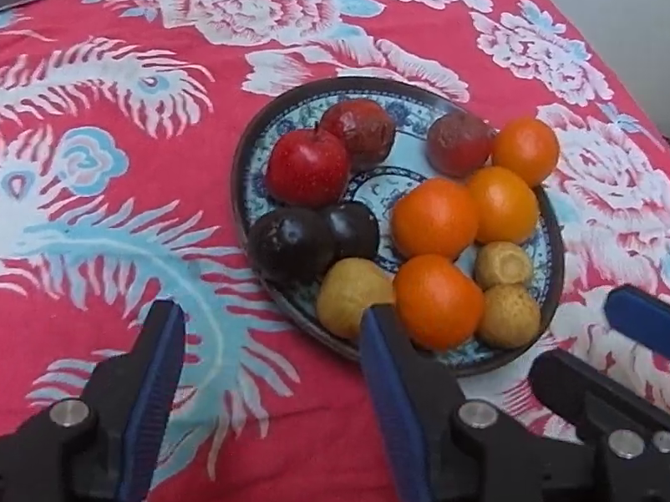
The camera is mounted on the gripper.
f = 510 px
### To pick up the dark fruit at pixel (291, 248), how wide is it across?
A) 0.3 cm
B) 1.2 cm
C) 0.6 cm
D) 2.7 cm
D)

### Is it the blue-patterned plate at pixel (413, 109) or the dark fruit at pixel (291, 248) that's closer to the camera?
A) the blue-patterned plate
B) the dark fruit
B)

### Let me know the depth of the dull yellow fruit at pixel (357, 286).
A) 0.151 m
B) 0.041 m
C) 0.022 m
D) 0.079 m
A)

